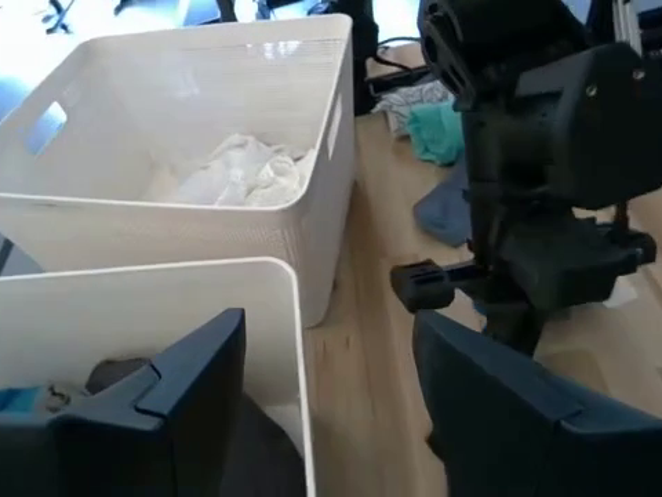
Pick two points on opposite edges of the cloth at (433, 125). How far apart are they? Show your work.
True size: about 7.9 cm
Edge pixels: (431, 104), (439, 163)
Size in pixels = sqrt((439 - 431)^2 + (163 - 104)^2) = 60 px
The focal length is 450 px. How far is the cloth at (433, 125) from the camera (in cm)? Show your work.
Distance = focal length * true size / size in pixels = 450 * 7.9 / 60 = 59.2 cm
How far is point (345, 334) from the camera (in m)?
0.498
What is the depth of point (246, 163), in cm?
54.4
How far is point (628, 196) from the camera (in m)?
0.206
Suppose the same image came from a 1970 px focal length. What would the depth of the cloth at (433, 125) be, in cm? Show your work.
Distance = focal length * true size / size in pixels = 1970 * 7.9 / 60 = 259.4 cm
